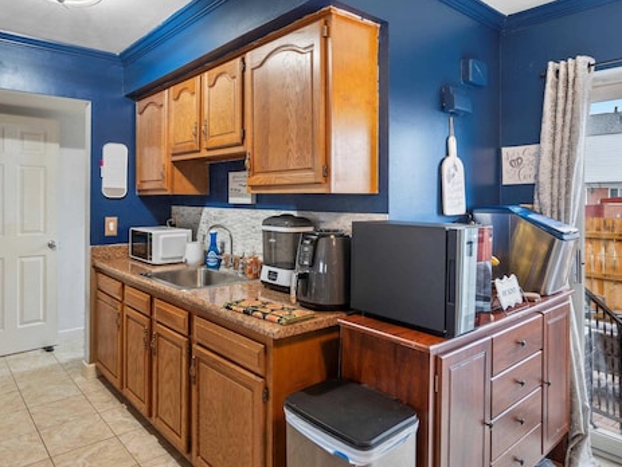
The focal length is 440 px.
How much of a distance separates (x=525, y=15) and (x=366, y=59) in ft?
4.11

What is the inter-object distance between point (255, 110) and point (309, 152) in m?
0.46

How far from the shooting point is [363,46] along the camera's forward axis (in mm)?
1964

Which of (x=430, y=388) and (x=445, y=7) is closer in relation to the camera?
(x=430, y=388)

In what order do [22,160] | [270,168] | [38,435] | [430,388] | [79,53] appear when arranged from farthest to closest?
1. [22,160]
2. [79,53]
3. [38,435]
4. [270,168]
5. [430,388]

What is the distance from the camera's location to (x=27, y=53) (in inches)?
114

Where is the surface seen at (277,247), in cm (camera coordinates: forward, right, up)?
(227, -18, -7)

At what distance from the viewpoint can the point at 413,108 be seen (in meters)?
2.13

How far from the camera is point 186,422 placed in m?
2.20

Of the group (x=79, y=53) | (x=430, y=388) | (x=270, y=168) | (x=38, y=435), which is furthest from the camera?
(x=79, y=53)

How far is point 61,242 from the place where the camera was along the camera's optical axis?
13.3 feet

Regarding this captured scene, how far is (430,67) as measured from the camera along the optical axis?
2.20 meters

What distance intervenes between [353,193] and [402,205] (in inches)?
9.1

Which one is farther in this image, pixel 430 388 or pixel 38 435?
pixel 38 435

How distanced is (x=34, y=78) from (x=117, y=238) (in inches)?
51.1

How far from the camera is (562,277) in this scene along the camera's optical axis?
2.31m

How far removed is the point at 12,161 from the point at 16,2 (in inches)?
69.8

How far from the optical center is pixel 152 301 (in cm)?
245

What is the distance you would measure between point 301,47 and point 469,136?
3.74 feet

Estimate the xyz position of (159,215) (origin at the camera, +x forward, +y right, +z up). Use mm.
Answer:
(3694, -1296, 160)

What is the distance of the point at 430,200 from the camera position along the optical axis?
2.27 meters

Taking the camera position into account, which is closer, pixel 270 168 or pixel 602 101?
pixel 270 168

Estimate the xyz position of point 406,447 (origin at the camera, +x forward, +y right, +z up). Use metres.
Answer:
(1.54, 0.31, -0.69)
